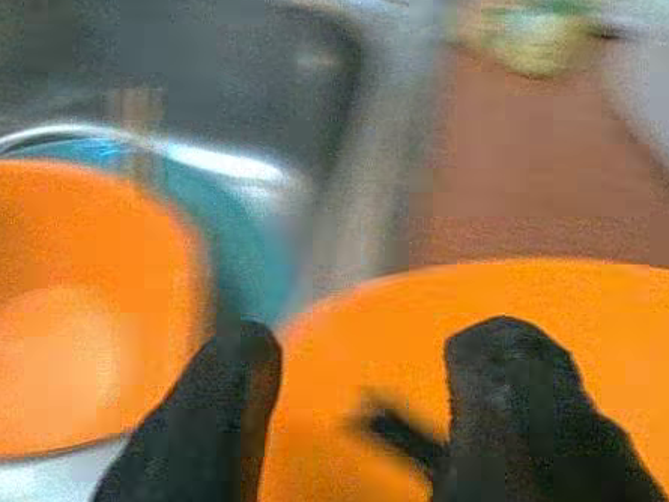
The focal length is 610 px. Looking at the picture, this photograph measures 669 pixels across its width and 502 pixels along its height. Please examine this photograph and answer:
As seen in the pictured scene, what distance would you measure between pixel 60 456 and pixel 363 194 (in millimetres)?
153

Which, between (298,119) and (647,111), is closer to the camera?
(647,111)

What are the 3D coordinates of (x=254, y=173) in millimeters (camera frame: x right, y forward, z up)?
(-61, 460, 58)

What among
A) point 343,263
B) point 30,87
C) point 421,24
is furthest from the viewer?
point 30,87

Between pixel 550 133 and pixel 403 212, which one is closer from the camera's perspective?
pixel 403 212

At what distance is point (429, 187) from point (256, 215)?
0.12 m

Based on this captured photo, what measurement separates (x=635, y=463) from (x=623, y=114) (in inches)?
12.86

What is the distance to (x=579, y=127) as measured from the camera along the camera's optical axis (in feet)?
1.10

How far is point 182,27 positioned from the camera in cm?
44.6

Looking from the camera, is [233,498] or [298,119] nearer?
[233,498]

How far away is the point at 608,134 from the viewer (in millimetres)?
332

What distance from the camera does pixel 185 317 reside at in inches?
10.65

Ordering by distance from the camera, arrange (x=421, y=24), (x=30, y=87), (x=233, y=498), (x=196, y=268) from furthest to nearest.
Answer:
(x=30, y=87)
(x=421, y=24)
(x=196, y=268)
(x=233, y=498)

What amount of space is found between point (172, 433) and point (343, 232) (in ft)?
0.56

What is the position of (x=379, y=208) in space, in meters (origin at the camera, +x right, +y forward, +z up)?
(0.018, 0.251, 0.017)

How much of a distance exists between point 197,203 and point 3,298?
0.396 feet

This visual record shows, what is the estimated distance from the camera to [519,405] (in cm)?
7.3

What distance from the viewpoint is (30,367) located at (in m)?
0.30

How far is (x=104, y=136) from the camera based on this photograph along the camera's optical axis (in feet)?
1.59

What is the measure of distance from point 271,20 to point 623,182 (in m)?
0.26

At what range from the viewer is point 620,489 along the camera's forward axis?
63mm

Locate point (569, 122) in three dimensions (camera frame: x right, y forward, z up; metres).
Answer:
(0.127, 0.338, 0.070)

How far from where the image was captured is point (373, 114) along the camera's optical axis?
0.31 metres
